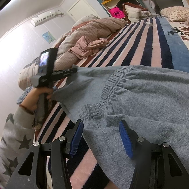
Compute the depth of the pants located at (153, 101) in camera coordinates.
I'd estimate 3.9 inches.

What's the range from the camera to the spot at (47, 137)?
Roughly 9.8 inches from the viewpoint.

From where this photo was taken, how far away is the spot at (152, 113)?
Maybe 3.7 inches.

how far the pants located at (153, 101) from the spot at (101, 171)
It's about 5.0 inches.

